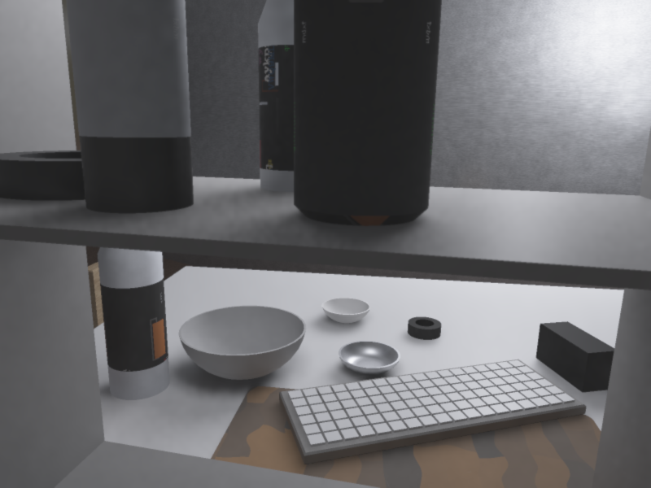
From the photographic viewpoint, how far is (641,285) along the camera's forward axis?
18.1 cm

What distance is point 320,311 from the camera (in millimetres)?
955

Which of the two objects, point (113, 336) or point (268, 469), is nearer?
point (268, 469)

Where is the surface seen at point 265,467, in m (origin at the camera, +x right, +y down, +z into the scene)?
(-0.062, 0.230, 0.520)

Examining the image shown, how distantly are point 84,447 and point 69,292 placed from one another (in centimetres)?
16.6

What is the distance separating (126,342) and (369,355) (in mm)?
346

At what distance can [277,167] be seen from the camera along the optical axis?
14.31 inches

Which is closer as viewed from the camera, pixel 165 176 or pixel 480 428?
pixel 165 176

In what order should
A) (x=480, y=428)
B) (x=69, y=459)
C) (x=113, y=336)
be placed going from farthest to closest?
(x=113, y=336), (x=480, y=428), (x=69, y=459)

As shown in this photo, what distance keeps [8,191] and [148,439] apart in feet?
1.174

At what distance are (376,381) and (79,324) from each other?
365mm

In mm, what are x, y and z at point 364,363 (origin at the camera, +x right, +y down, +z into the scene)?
(57, 177, 743)

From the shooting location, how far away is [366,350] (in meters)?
0.772

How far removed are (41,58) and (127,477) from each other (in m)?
0.392

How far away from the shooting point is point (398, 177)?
0.241 meters

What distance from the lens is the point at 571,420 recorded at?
613mm

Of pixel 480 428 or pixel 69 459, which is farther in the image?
pixel 480 428

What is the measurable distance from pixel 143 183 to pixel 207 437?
0.394m

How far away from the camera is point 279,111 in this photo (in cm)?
35.3

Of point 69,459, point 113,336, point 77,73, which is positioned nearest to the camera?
point 77,73

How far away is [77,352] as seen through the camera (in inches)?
19.53

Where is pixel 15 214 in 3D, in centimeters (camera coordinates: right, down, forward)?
(-16.2, -1.6, 26.4)

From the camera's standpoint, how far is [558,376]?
725 millimetres
